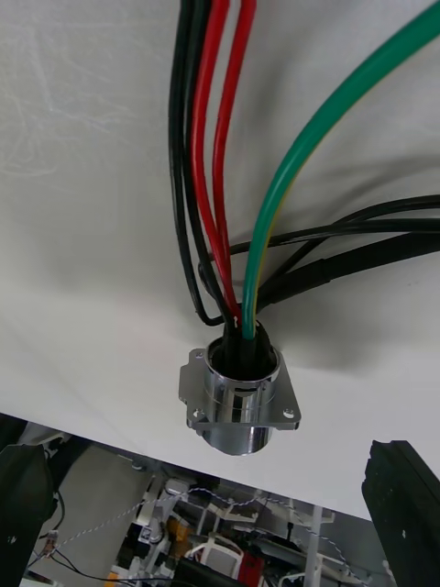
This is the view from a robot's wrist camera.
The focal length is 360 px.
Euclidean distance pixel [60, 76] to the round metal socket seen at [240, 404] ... 8.1 cm
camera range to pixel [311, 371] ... 11.4 cm
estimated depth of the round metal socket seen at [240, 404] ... 8.8 cm
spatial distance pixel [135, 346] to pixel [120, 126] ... 8.5 cm
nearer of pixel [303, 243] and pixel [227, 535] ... Pixel [303, 243]
